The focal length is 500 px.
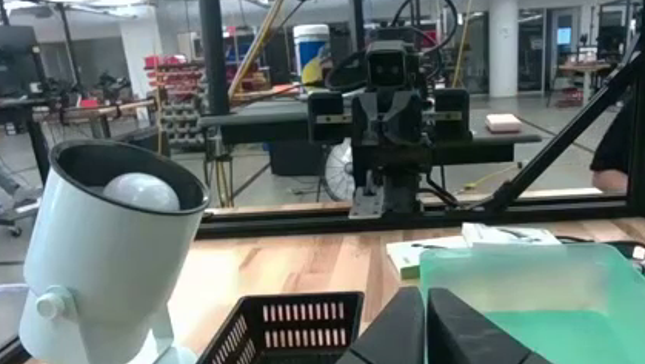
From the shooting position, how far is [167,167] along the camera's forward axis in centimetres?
39.9

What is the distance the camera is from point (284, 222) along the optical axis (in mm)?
753

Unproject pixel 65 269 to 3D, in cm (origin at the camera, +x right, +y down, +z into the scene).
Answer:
(-17.4, 6.0, 35.5)

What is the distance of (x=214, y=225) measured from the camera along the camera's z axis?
30.35 inches

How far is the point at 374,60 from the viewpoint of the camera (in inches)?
22.77

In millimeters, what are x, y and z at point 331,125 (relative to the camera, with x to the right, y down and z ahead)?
(13, -66, 609)

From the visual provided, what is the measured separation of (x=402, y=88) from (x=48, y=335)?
417mm

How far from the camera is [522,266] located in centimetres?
48.5

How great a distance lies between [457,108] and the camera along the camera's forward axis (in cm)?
59.0

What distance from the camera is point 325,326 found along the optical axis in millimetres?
465

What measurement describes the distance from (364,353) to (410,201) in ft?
2.156

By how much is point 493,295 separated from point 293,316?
0.204 meters

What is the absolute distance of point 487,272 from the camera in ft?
1.604

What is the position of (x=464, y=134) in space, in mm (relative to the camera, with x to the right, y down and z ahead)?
(170, -56, 588)

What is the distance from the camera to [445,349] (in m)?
0.080
